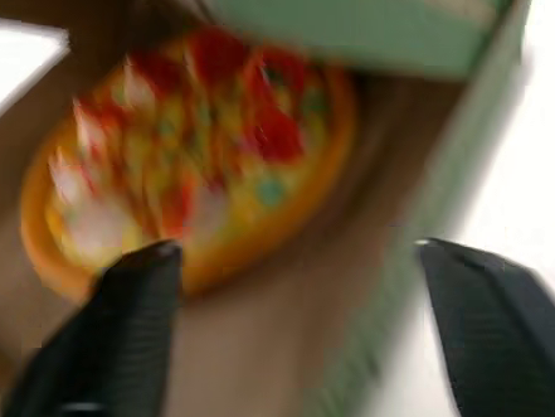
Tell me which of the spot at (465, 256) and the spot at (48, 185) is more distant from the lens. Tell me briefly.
The farther one is the spot at (48, 185).
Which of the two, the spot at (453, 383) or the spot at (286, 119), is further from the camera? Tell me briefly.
The farther one is the spot at (286, 119).
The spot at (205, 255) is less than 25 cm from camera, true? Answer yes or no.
yes
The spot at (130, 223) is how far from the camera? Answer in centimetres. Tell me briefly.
Close to 19.9 cm.
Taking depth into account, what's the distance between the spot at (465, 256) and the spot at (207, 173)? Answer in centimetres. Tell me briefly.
I'd say 13.1 cm.
